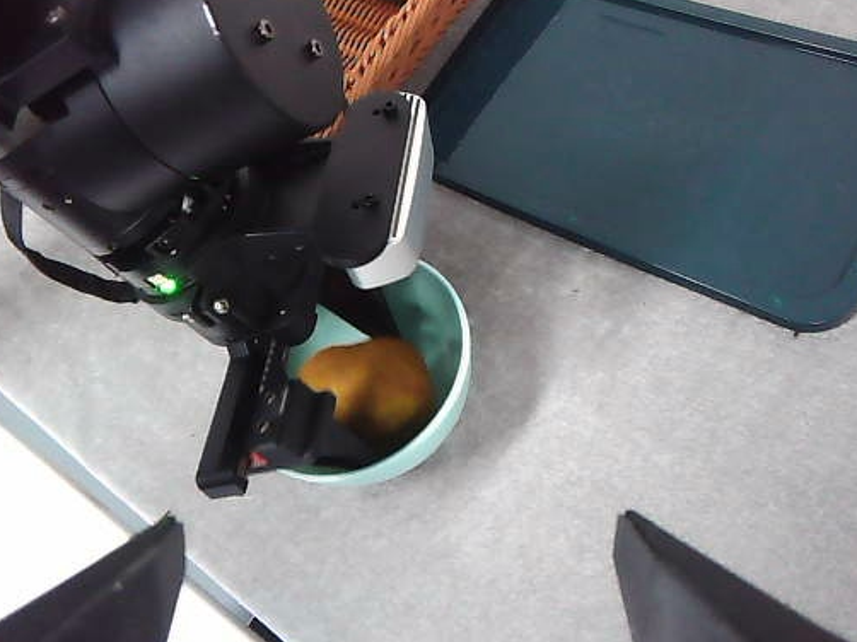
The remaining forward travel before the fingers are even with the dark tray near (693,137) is 32.1 centimetres.
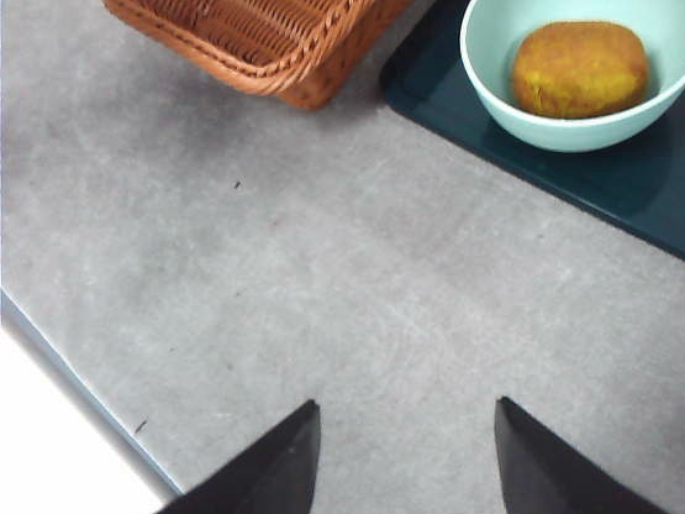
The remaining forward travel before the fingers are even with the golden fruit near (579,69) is 19.7 centimetres.
